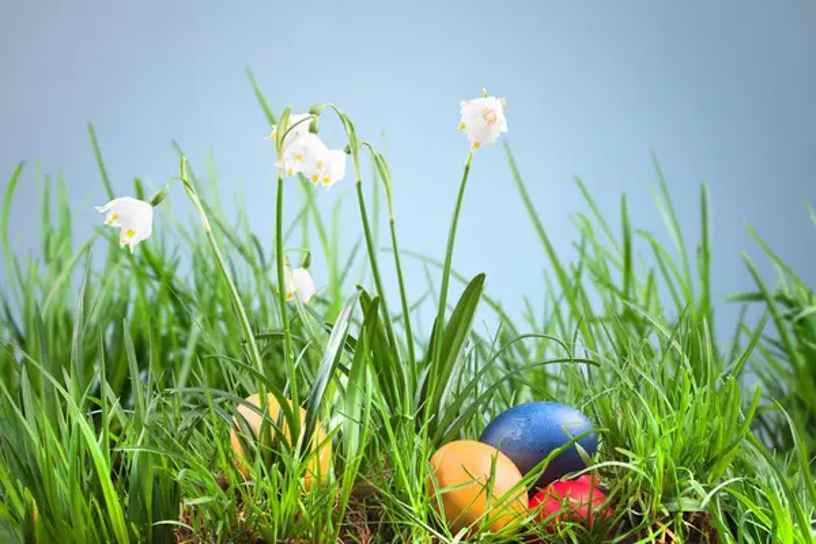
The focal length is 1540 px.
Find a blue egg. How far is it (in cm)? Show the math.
Position in the image: (541, 438)
Edges: (482, 433), (597, 445)
Apparent size = √((597 - 482)² + (445 - 433)²) = 116 px
True size ≈ 5.9 cm
Depth = focal length · true size / apparent size = 1540 · 5.9 / 116 = 78.3 cm
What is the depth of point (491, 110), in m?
0.748
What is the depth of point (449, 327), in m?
0.804
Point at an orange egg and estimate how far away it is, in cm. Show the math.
Position in the image: (473, 486)
Edges: (434, 453), (521, 518)
Apparent size = √((521 - 434)² + (518 - 453)²) = 109 px
True size ≈ 5.1 cm
Depth = focal length · true size / apparent size = 1540 · 5.1 / 109 = 72.1 cm
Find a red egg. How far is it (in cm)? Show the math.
Position in the image: (571, 502)
Edges: (531, 505), (605, 501)
Apparent size = √((605 - 531)² + (505 - 501)²) = 74 px
True size ≈ 3.6 cm
Depth = focal length · true size / apparent size = 1540 · 3.6 / 74 = 74.9 cm
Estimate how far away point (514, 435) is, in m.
0.775
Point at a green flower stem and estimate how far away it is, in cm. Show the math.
Position in the image: (366, 229)
Edges: (336, 106), (399, 362)
Apparent size = √((399 - 336)² + (362 - 106)²) = 264 px
True size ≈ 12.8 cm
Depth = focal length · true size / apparent size = 1540 · 12.8 / 264 = 74.7 cm
